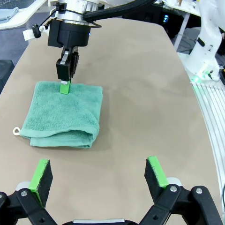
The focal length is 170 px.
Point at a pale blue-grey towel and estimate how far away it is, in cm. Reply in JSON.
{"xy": [2, 16], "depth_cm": 75.7}
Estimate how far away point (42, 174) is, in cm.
11.1
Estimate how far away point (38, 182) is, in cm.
10.2
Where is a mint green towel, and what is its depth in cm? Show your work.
Pixel: (66, 114)
Opposite edges: (28, 112), (99, 118)
Size in the image = sqrt((99 - 28)^2 + (118 - 112)^2) = 71 px
Actual size ≈ 17.6 cm
Distance = focal length * actual size / size in the image = 170 * 17.6 / 71 = 42.1 cm
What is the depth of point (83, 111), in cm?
40.2
